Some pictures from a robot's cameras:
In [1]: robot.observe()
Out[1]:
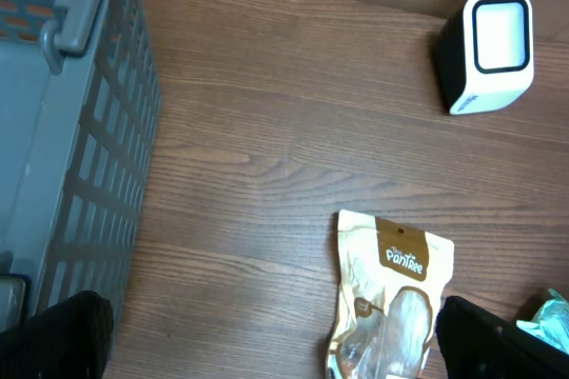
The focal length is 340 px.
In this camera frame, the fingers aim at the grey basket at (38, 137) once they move up.
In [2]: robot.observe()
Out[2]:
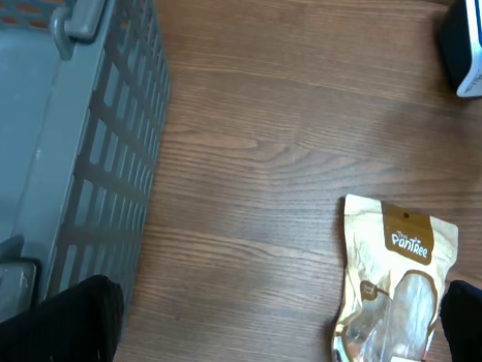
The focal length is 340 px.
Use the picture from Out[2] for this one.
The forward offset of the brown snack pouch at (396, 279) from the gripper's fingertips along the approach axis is 20.4cm.
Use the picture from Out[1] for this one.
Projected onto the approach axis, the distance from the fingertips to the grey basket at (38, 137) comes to 7.8cm.
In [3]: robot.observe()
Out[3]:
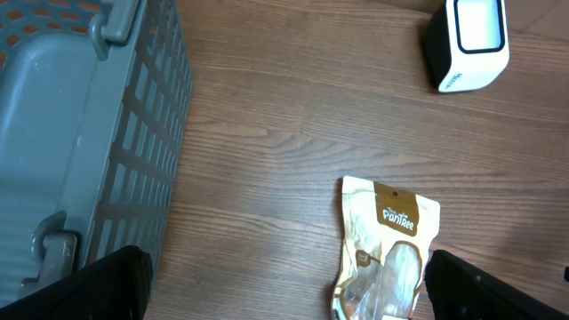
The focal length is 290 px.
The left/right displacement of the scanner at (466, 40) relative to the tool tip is 24.9cm right.
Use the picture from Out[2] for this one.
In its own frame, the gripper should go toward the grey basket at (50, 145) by 10.3cm left and 1.9cm up.
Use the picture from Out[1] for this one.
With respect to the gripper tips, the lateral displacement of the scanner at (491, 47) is 25.6cm right.
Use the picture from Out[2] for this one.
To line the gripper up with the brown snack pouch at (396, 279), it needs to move 12.7cm right.
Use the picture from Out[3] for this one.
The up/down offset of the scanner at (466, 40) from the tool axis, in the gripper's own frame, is 4.8cm up.
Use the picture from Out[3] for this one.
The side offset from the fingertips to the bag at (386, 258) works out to 12.7cm right.
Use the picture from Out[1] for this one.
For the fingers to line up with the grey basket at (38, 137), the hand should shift 10.5cm left.
